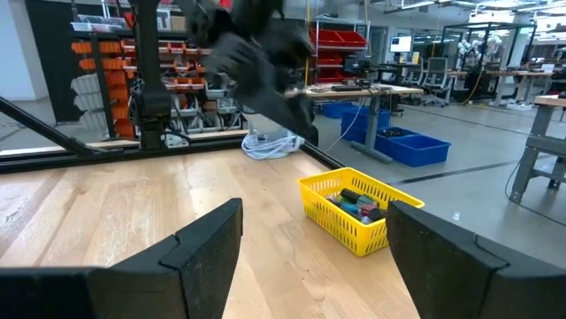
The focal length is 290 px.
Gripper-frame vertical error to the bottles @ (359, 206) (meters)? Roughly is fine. down: 0.15 meters
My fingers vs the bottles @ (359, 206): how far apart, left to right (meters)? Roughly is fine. right: 0.10 meters
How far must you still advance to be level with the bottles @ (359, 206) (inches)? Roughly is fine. 10 inches
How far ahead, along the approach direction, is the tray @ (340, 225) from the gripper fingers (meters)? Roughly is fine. 0.22 meters
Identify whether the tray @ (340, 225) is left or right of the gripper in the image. right
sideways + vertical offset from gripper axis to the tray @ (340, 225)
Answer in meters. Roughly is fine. right: 0.06 meters, then down: 0.15 meters
